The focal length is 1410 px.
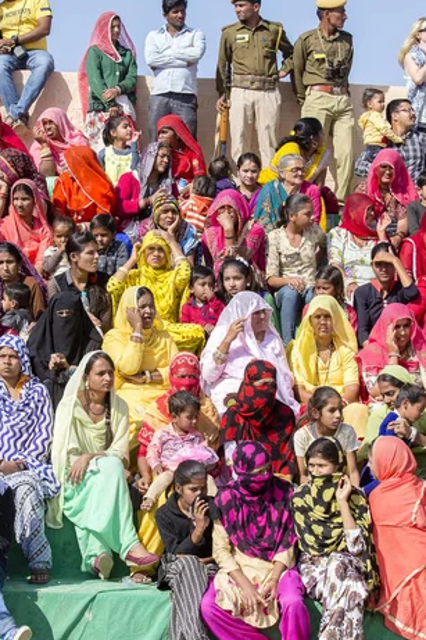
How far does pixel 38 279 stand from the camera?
392 inches

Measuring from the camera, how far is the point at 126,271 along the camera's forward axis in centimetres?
990

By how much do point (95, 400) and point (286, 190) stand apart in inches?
142

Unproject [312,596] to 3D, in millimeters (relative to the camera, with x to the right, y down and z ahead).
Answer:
(508, 1403, 7168)

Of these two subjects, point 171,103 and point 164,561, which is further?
point 171,103

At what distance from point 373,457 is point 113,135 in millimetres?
4958

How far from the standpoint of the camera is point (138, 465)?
8.12 m

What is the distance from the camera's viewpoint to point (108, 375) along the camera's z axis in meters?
8.00

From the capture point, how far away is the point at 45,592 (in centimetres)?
730

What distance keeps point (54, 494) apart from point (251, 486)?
46.2 inches

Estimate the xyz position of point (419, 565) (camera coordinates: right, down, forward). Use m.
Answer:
(1.08, 1.28, 7.34)

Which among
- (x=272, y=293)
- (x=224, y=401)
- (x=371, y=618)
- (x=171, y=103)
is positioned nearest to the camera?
(x=371, y=618)

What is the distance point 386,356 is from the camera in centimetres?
914

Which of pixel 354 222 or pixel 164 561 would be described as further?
pixel 354 222

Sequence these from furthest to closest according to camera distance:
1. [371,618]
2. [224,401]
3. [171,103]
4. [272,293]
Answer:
1. [171,103]
2. [272,293]
3. [224,401]
4. [371,618]

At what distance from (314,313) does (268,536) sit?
7.01 feet

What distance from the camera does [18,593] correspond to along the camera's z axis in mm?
7272

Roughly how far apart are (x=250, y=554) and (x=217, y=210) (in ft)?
12.9

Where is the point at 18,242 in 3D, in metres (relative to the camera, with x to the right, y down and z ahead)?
(-1.46, -0.58, 10.61)

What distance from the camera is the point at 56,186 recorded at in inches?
444

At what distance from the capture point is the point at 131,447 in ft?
27.2

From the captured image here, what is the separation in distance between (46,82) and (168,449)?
18.3ft

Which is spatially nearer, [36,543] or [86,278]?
[36,543]
